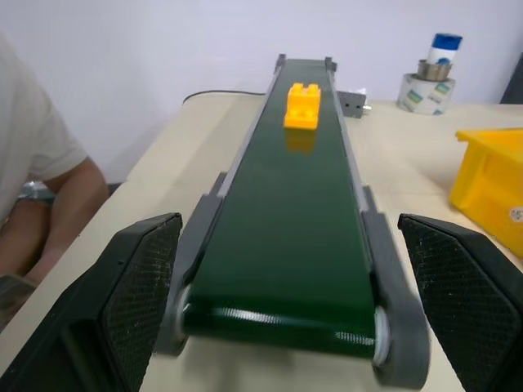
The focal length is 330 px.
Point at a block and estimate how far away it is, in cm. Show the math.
Location: (301, 106)
Opposite edges: (287, 104), (318, 108)
Apparent size = sqrt((318 - 287)**2 + (108 - 104)**2) = 31 px
True size ~ 2.9 cm
Depth = focal length * true size / apparent size = 330 * 2.9 / 31 = 30.9 cm
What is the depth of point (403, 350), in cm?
11.4
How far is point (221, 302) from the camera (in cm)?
12.6
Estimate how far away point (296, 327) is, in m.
0.120
